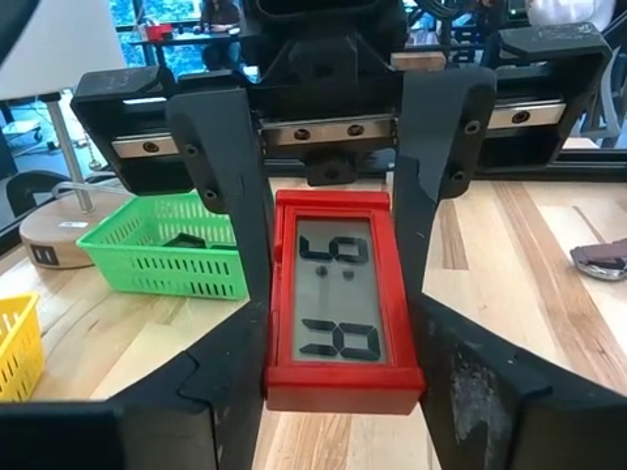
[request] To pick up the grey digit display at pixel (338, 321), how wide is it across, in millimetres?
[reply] roughly 21 millimetres
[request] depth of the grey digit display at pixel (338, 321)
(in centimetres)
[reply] roughly 10.2 centimetres
